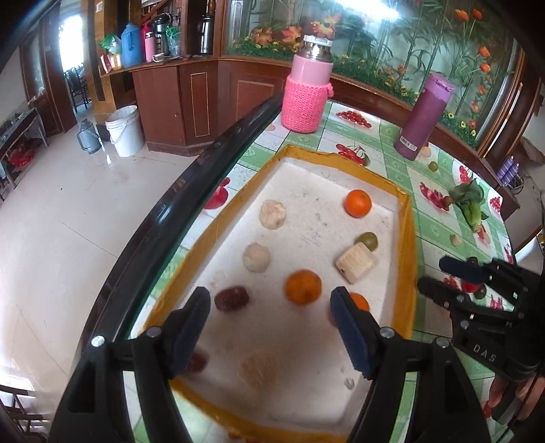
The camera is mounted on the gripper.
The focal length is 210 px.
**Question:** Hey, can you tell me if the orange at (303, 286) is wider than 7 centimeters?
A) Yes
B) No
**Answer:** B)

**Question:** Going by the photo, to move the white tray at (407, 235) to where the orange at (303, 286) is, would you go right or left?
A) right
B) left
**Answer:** B)

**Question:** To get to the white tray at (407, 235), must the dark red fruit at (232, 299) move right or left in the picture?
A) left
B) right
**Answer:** B)

